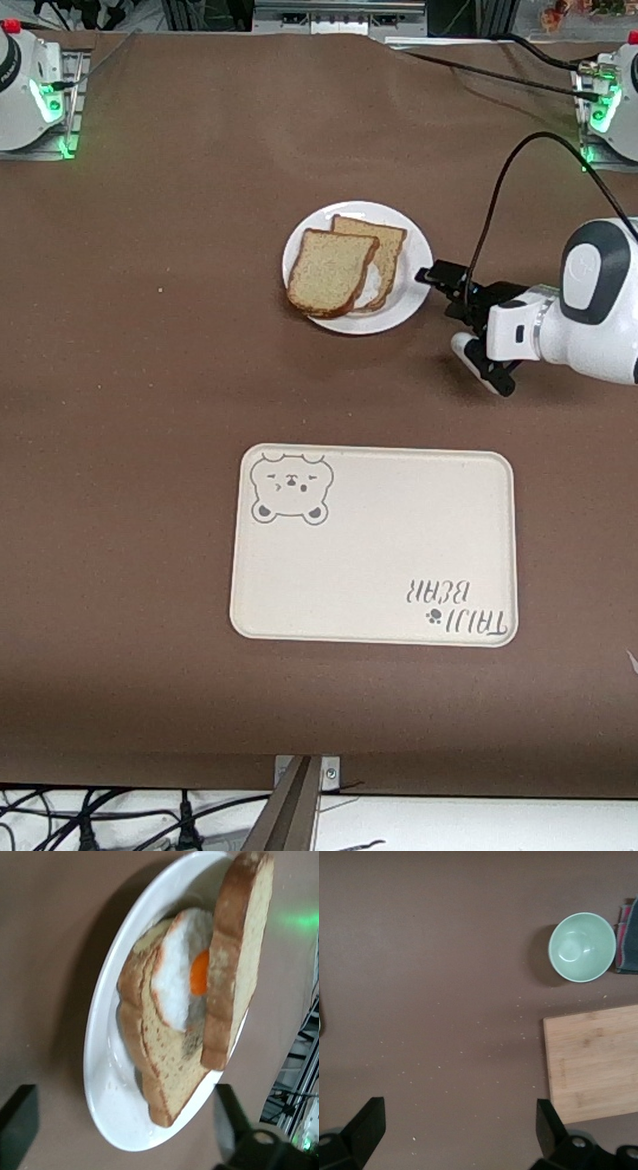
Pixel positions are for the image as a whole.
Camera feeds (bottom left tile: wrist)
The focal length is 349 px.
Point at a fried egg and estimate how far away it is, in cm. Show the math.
Location: (198, 974)
Edges: (175, 1029), (186, 909)
Size in pixels = √((186 − 175)² + (1029 − 909)²) = 121 px
True size ≈ 8.6 cm
Depth = focal length × true size / size in pixels = 349 × 8.6 / 121 = 24.8 cm
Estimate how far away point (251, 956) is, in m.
0.254
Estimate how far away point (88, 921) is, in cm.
20.4
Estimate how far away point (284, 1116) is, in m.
1.297
